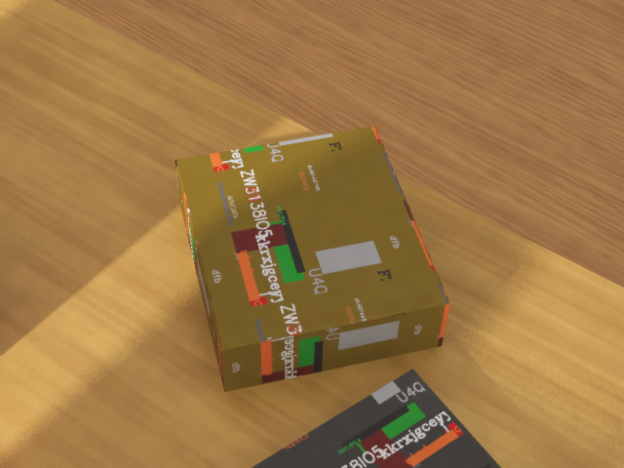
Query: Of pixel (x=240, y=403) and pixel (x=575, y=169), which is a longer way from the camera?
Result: Pixel (x=575, y=169).
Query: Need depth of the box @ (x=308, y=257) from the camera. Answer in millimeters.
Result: ~362 millimetres.
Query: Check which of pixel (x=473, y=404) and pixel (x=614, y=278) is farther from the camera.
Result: Pixel (x=614, y=278).
